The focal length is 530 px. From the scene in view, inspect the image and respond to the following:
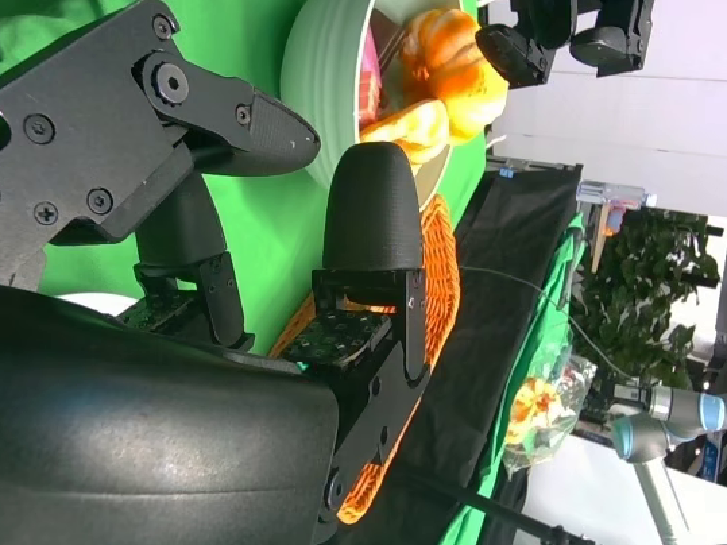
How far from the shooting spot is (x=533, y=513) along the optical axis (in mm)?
1803

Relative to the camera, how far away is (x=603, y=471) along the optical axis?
184.6 centimetres

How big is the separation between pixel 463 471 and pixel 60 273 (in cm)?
84.0

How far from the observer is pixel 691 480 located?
5.906ft

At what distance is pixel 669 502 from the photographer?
1.437 m

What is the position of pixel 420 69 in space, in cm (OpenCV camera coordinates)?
(4.7, -17.1, 44.2)

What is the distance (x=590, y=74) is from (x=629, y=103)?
0.731 feet

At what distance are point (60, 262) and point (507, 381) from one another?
919 millimetres

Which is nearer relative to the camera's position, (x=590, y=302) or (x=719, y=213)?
(x=719, y=213)

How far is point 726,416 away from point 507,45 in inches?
44.27

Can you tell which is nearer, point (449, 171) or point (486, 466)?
point (449, 171)

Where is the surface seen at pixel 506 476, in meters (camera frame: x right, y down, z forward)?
(0.308, 0.442, 1.136)

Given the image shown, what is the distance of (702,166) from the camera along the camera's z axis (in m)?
2.491

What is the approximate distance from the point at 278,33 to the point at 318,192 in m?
0.137

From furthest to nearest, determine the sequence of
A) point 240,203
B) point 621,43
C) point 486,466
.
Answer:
point 486,466
point 240,203
point 621,43

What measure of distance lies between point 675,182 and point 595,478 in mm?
1580

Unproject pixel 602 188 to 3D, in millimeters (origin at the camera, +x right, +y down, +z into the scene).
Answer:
(595, -211, 1322)

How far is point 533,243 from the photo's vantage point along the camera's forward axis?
47.21 inches

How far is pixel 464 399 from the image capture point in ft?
3.360

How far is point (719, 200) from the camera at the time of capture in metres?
2.576

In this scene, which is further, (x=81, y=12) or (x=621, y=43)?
(x=621, y=43)

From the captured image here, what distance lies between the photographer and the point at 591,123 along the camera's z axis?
2.597 metres

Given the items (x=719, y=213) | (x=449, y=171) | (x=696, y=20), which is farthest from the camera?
(x=719, y=213)
